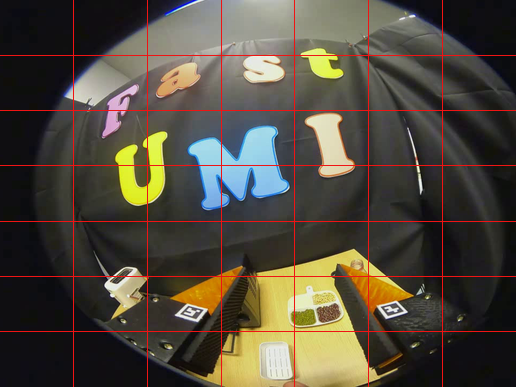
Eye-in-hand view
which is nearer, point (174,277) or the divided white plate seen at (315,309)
divided white plate seen at (315,309)

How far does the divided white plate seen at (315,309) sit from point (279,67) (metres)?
1.054

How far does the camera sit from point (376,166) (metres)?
0.582

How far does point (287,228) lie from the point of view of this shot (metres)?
0.632

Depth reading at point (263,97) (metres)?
0.595

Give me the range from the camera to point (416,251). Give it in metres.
0.516

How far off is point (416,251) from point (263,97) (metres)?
1.058

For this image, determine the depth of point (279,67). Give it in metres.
0.586

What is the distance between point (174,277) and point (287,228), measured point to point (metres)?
0.587

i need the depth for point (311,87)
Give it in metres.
0.584

